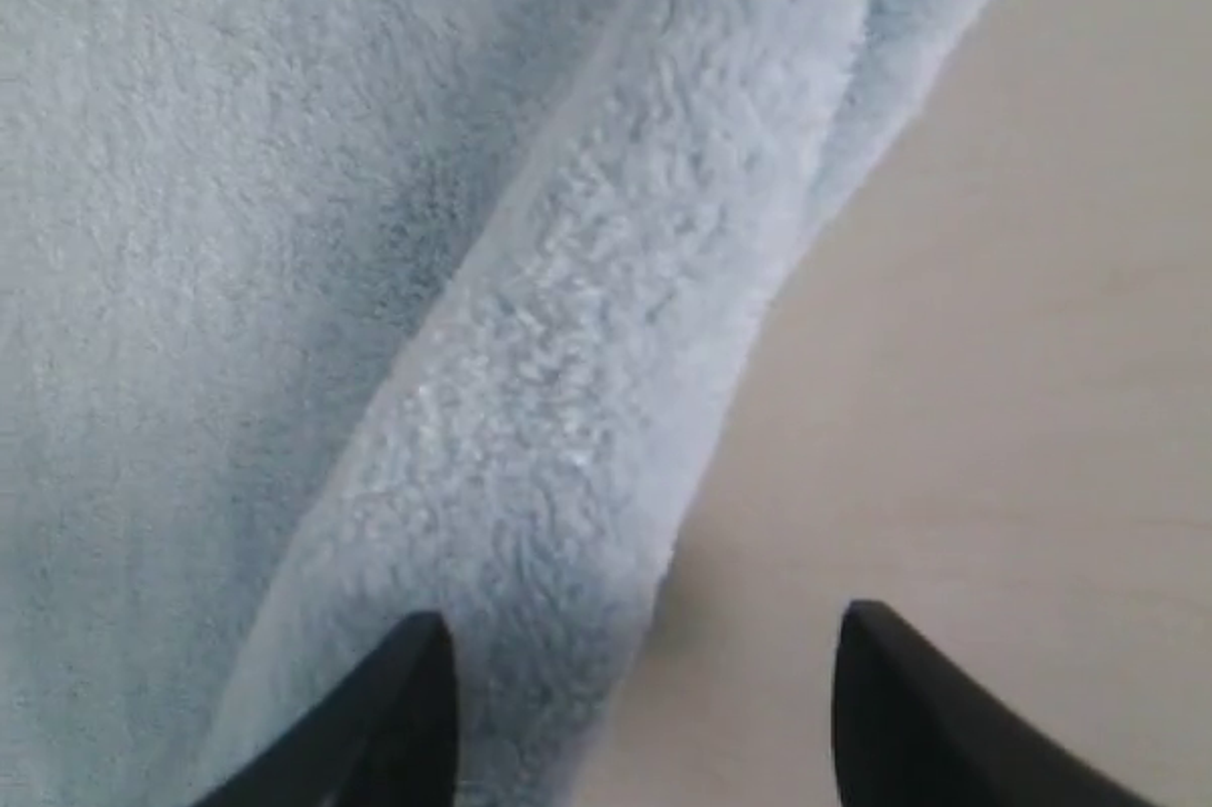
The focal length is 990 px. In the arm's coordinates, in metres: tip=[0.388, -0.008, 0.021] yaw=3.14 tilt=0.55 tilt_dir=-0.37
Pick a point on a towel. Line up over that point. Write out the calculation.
Towel: pixel (392, 267)
Spot straight below the gripper: (722, 618)
Error right in the picture ≈ -0.058 m
Error up in the picture ≈ 0.048 m
Picture right, in the arm's axes = (cos(yaw), sin(yaw)) = (cos(3.14), sin(3.14)) = (-1.000, 0.002)
Picture up, in the arm's axes = (-sin(yaw), cos(yaw)) = (-0.002, -1.000)
Move = error right * picture right + error up * picture up = -0.058 * (-1.000, 0.002) + 0.048 * (-0.002, -1.000) = (0.058, -0.048) m
Target = tip + move = (0.388, -0.008) + (0.058, -0.048) = (0.446, -0.056) m
Distance to move = sqrt(0.058^2 + (-0.048)^2) = 0.075 m
Lined up to begin with (within 0.02 m)? 0.075 >= 0.02, so no
